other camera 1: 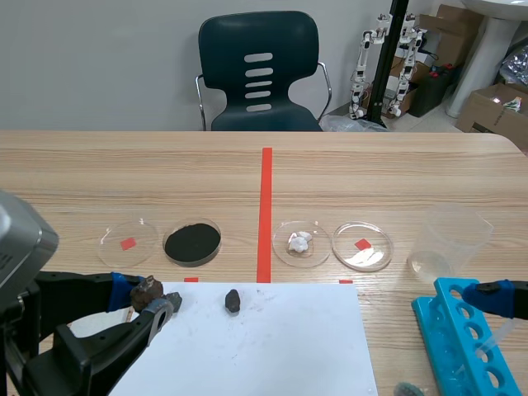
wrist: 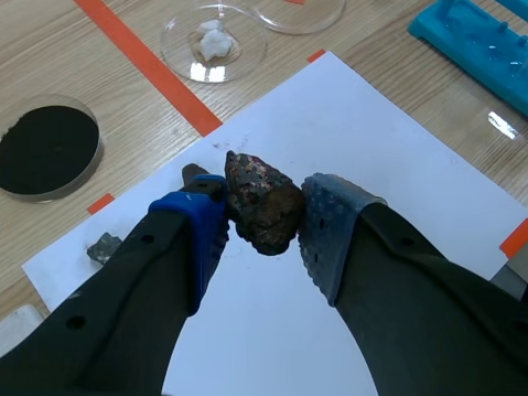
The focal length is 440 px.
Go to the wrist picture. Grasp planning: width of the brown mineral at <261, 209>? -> My estimate is 2.6 centimetres.
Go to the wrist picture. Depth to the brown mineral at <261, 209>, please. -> Somewhere near 12.9 centimetres.
